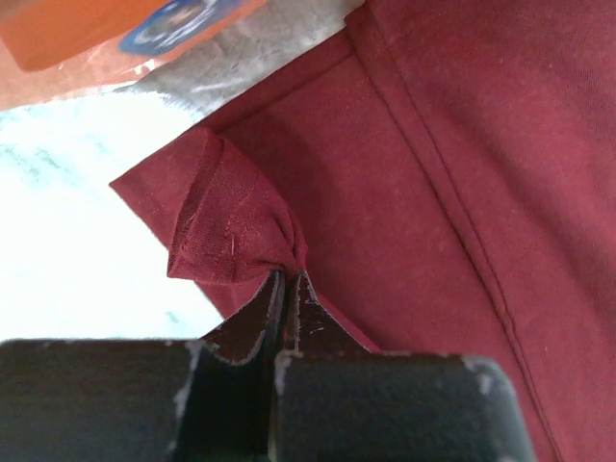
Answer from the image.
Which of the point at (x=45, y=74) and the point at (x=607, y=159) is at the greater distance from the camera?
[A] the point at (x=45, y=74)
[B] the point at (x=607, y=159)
[B] the point at (x=607, y=159)
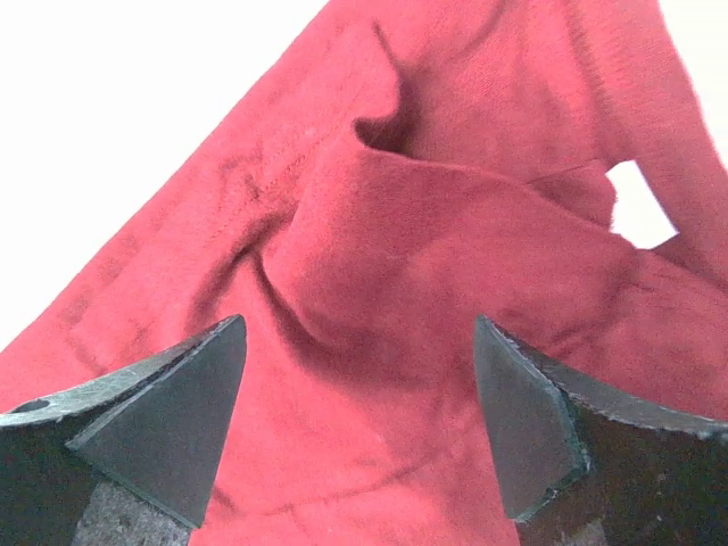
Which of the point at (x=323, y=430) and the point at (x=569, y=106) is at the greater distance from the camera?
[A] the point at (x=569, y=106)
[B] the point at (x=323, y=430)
[B] the point at (x=323, y=430)
